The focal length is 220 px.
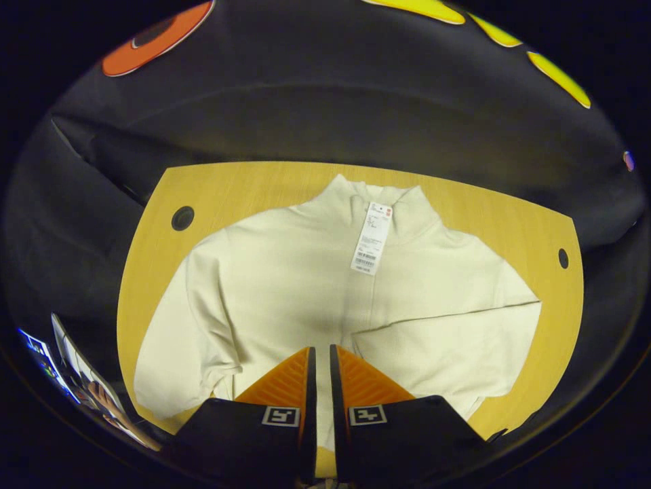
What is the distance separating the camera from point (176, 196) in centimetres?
39.7

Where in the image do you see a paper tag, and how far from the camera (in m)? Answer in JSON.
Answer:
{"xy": [372, 238], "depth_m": 0.323}

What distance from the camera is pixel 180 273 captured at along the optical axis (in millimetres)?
311

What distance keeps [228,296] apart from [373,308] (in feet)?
0.710

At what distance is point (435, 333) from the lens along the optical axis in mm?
264

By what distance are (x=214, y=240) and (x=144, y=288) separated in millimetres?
205

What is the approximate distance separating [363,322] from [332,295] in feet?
0.204

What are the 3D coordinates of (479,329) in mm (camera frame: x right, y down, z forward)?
(245, 151, 257)

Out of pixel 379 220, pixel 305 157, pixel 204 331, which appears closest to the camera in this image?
pixel 204 331

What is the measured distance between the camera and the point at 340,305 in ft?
0.958

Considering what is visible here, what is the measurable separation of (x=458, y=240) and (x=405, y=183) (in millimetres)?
156

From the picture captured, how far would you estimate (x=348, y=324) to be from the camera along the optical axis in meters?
0.280

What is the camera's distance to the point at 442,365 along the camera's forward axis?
241 mm

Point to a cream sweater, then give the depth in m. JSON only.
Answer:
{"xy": [322, 285], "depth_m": 0.305}

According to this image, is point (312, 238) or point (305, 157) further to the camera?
point (305, 157)

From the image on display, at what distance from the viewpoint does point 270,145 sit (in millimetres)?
389

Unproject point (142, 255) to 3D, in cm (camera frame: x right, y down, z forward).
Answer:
(-38.9, 2.4, 34.3)

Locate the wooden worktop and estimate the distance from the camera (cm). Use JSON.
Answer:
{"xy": [498, 204], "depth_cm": 36.6}

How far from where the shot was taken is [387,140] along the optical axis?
34.6 cm

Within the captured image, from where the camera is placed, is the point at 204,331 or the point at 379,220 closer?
the point at 204,331
